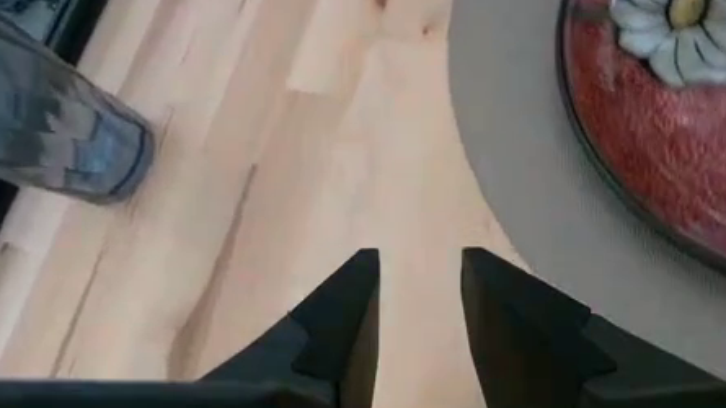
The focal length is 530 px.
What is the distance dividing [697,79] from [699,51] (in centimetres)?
1.3

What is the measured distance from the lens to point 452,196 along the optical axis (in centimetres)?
24.8

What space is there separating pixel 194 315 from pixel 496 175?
0.171 m

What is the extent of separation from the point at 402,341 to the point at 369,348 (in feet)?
0.516

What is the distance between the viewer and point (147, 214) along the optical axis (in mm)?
314

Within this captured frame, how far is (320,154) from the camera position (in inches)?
11.07

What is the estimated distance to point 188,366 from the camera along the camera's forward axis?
275 millimetres

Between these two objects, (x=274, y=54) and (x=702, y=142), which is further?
(x=274, y=54)

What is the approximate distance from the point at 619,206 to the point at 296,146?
16.3 centimetres

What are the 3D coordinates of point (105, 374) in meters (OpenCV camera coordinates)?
(-0.140, 0.092, 0.293)

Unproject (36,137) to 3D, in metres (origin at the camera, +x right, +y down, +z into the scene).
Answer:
(-0.160, -0.033, 0.260)

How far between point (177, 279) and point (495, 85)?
0.647 ft

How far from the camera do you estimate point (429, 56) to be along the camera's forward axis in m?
0.274

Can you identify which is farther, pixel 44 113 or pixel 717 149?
pixel 44 113

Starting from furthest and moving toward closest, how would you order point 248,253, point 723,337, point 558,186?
1. point 248,253
2. point 558,186
3. point 723,337

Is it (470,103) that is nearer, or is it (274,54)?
(470,103)

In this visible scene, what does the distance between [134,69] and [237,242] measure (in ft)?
0.520

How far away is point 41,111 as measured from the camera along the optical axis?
0.842 ft

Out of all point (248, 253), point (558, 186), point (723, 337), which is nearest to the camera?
point (723, 337)

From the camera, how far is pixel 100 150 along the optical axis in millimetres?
292

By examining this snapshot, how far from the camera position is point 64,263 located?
32.8 cm

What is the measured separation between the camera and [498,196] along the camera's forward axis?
0.784ft

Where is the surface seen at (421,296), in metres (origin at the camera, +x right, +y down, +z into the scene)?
(0.027, 0.041, 0.240)
